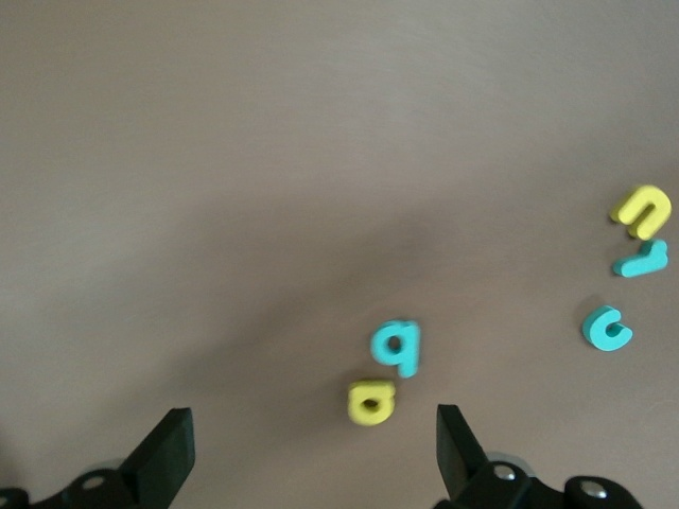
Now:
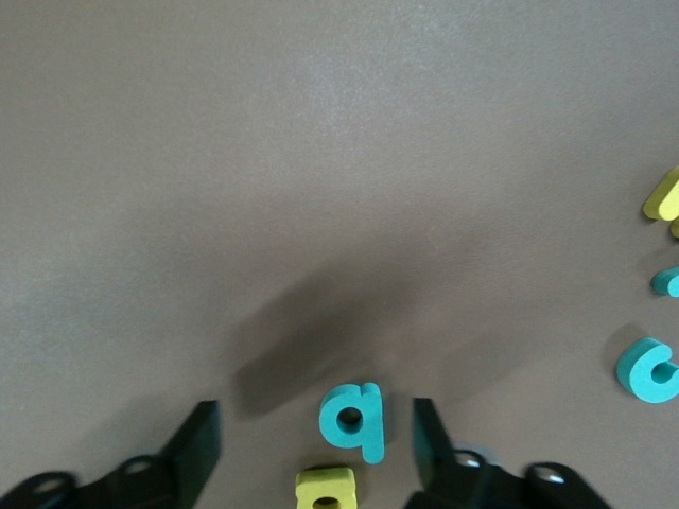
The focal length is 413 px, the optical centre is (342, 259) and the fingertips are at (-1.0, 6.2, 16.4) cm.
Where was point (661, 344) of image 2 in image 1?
[614, 309]
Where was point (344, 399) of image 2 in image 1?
[389, 330]
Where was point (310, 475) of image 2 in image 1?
[361, 383]
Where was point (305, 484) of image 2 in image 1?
[356, 388]
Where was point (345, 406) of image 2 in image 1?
[391, 334]
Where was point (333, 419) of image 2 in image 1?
[380, 343]
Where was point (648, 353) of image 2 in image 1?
[604, 315]
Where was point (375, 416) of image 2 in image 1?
[411, 343]
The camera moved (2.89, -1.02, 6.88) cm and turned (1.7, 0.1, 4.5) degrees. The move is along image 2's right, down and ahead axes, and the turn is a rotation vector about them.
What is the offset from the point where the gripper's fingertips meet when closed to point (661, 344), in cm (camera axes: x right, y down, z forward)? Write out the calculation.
Match in image 1: (614, 309)
Lens distortion: small
With the camera's turn undone = (614, 309) rotated by (-1.7, -0.1, -4.5) degrees = (617, 300)
Disparity in x = 617 - 661 = -44 px
Pixels from centre = 617 - 342 = 275 px
Depth = (focal length * move right - pixels from centre * move ahead) / disparity = (413 * 2.89 - 275 * 6.88) / (-44) = (1193.57 - 1892) / (-44) = -698.43 / (-44) = 15.9 cm
Right of the camera = (x - centre x) * depth / focal length = (661 - 342) * 15.9 / 413 = 12.3 cm
Down from the camera = (y - centre y) * depth / focal length = (344 - 259) * 15.9 / 413 = 3.3 cm
From the fingertips = (right, down, depth) - fingertips = (12.3, 3.3, 15.9) - (-1.0, 6.2, 16.4) = (13.3, -2.9, -0.5) cm
Between the fingers? no
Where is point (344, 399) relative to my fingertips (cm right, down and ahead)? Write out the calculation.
Match in image 1: (389, 330)
Lens distortion: small
With the camera's turn undone = (389, 330) rotated by (-1.7, -0.1, -4.5) degrees = (394, 339)
Disparity in y = 339 - 399 = -60 px
Pixels from centre = 339 - 259 = 80 px
Depth = (focal length * move down - pixels from centre * move ahead) / disparity = (413 * (-1.02) - 80 * 6.88) / (-60) = (-421.26 - 550.4) / (-60) = -971.66 / (-60) = 16.2 cm
Right of the camera = (x - centre x) * depth / focal length = (344 - 342) * 16.2 / 413 = 0.1 cm
Down from the camera = (y - centre y) * depth / focal length = (399 - 259) * 16.2 / 413 = 5.5 cm
From the fingertips = (right, down, depth) - fingertips = (0.1, 5.5, 16.2) - (-1.0, 6.2, 16.4) = (1.1, -0.7, -0.2) cm
Between the fingers? yes
